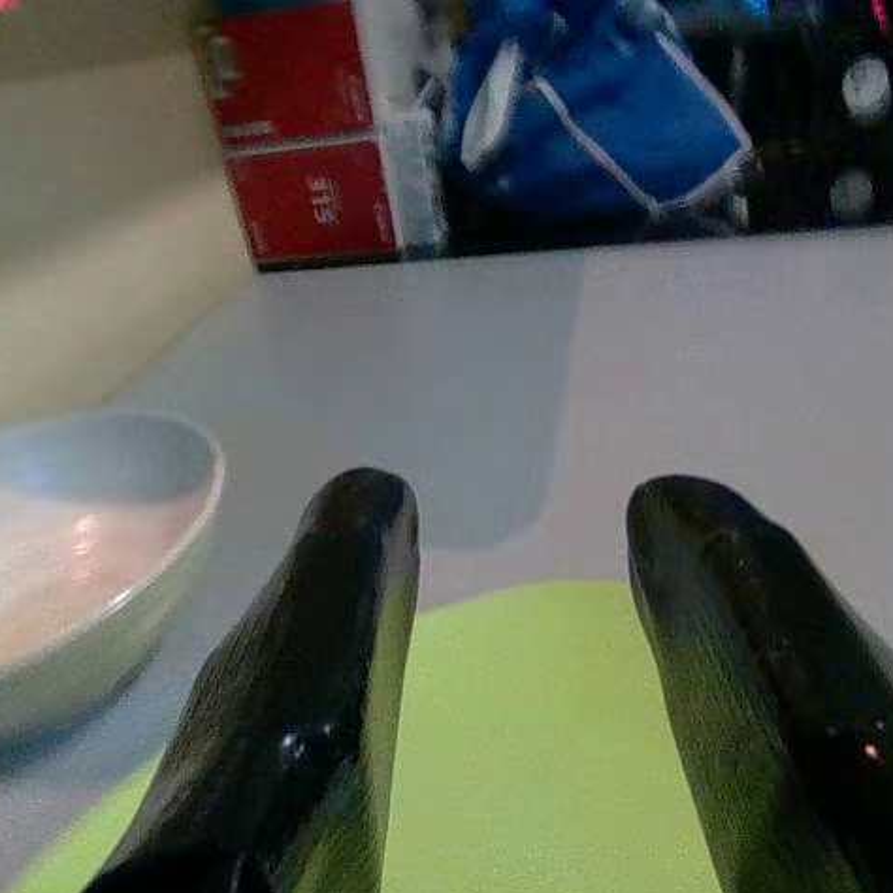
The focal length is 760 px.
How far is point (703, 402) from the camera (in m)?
0.373
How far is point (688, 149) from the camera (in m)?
0.653
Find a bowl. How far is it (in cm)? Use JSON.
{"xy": [34, 554], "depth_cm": 29.5}
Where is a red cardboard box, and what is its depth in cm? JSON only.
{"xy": [309, 202], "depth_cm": 68.4}
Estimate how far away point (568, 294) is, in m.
0.522
